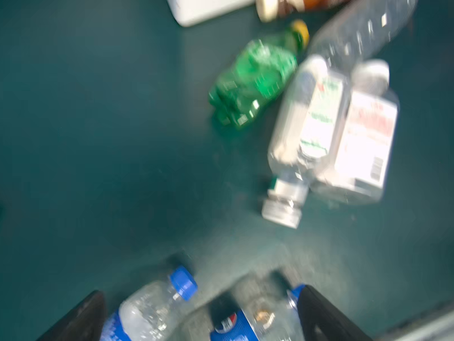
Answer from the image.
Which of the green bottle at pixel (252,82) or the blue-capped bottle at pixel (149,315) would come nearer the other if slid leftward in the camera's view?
The green bottle.
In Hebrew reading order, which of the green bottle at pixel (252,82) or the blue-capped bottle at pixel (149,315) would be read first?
The green bottle.
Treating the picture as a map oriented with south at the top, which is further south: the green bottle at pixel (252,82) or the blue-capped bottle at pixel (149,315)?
The green bottle.
